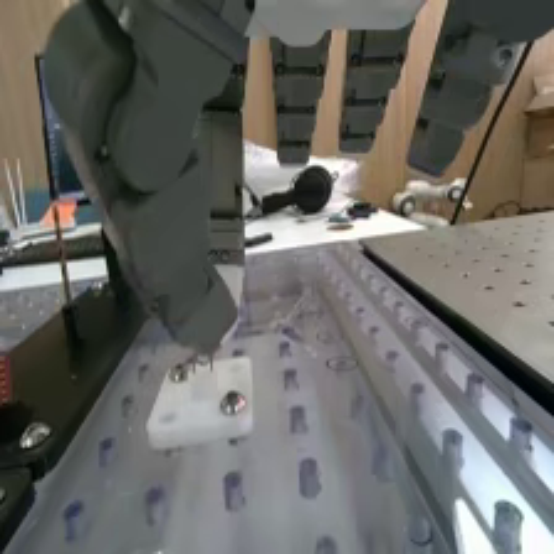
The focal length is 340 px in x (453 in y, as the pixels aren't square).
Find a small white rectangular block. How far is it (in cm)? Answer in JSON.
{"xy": [199, 421], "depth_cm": 12.7}
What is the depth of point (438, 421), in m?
0.124
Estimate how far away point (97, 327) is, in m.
0.213
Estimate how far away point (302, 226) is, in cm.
81.5
